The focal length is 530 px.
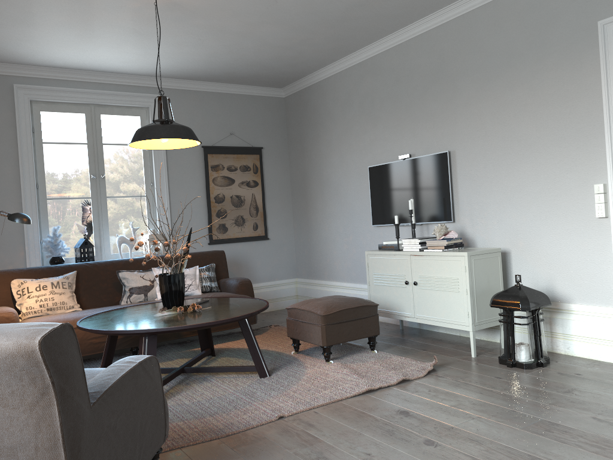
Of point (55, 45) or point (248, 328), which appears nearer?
point (248, 328)

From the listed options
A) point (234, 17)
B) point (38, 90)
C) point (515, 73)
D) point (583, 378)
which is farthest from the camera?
point (38, 90)

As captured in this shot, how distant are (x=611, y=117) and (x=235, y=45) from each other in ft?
10.5

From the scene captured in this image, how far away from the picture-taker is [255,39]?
4.81m

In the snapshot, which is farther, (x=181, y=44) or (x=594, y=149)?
(x=181, y=44)

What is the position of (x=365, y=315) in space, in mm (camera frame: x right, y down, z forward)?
(444, 668, 3994)

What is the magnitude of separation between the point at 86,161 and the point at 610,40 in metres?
4.72

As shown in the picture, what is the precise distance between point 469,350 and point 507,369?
1.82ft

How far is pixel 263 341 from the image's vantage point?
479 cm

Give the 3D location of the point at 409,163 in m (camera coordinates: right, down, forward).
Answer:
(0.95, -0.58, 4.90)

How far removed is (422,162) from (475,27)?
1.18 m

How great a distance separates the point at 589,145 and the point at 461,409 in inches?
77.8

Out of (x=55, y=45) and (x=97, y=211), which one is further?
(x=97, y=211)

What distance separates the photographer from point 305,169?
6.44 meters

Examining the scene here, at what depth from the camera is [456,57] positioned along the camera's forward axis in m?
4.41

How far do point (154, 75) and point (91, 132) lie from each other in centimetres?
90

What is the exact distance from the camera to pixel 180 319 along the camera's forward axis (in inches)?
133

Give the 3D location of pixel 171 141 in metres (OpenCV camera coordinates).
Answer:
(-1.00, -0.63, 3.95)

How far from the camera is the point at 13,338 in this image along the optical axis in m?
1.52

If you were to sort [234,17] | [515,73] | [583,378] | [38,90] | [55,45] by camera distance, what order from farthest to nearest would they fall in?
[38,90]
[55,45]
[234,17]
[515,73]
[583,378]

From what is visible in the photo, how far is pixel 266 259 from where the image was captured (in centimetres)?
652

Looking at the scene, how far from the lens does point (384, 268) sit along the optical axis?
14.9 ft

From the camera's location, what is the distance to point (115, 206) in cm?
561
